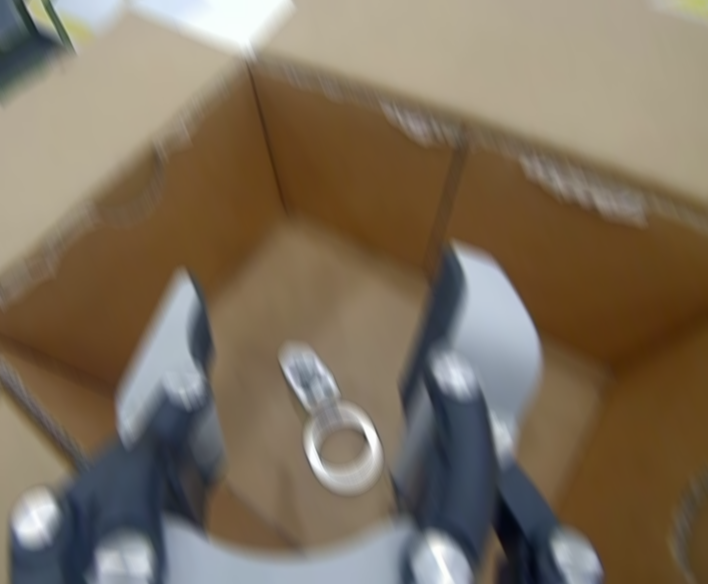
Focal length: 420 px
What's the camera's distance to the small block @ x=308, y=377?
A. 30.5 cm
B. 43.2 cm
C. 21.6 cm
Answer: A.
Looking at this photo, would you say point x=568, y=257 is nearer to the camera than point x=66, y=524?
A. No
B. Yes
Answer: A.
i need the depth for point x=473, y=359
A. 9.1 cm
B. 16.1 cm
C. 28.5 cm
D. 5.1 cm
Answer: A.
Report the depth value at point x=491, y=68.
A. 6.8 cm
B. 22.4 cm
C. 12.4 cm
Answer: B.
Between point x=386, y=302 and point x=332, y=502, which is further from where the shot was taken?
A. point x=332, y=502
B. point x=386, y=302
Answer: B.
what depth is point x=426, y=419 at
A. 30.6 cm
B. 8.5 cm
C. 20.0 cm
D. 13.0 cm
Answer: B.
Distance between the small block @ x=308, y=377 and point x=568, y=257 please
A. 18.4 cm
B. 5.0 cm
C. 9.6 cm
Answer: A.
